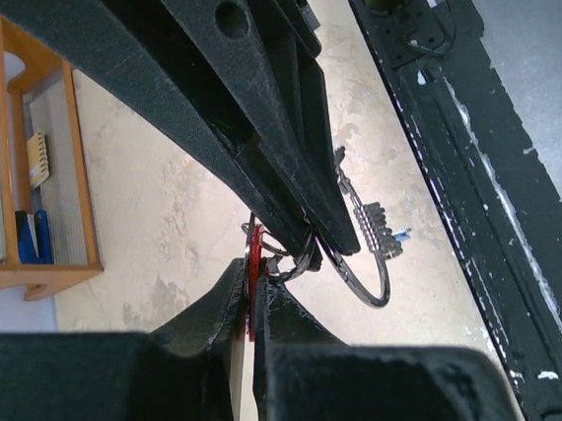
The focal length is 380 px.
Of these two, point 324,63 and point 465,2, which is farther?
point 324,63

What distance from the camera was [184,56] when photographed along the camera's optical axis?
107mm

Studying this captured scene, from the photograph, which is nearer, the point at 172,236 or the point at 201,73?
the point at 201,73

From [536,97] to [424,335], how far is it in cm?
29.2

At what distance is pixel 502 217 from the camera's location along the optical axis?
16.46 inches

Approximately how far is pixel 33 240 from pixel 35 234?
15mm

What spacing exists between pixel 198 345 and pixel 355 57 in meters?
0.51

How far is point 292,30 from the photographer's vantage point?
0.13 metres

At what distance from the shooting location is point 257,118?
4.19 inches

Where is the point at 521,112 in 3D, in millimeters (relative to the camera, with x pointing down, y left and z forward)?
(-107, -264, 420)

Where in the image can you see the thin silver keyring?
[279,255]

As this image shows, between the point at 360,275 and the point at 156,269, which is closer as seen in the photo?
the point at 360,275

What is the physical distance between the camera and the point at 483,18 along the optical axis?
44.5cm

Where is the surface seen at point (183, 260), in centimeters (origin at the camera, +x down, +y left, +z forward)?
(7.9, 15.4, 60.5)

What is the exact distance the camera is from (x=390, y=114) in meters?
0.49

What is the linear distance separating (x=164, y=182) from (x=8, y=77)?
1.613ft

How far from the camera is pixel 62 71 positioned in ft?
2.63

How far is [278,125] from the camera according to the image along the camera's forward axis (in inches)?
4.23
